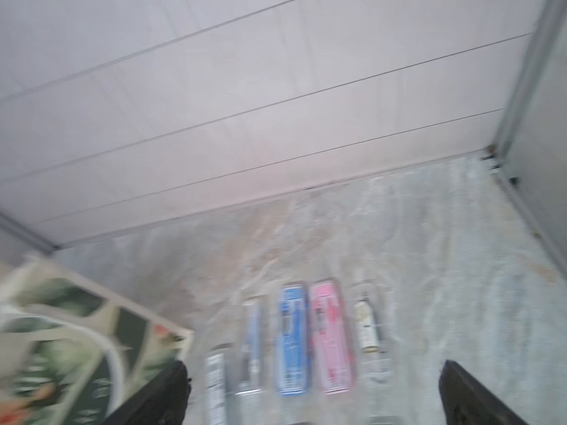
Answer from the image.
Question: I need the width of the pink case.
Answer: Edge to edge, the pink case spans 5.1 cm.

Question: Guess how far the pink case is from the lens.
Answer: The depth of the pink case is 41.1 cm.

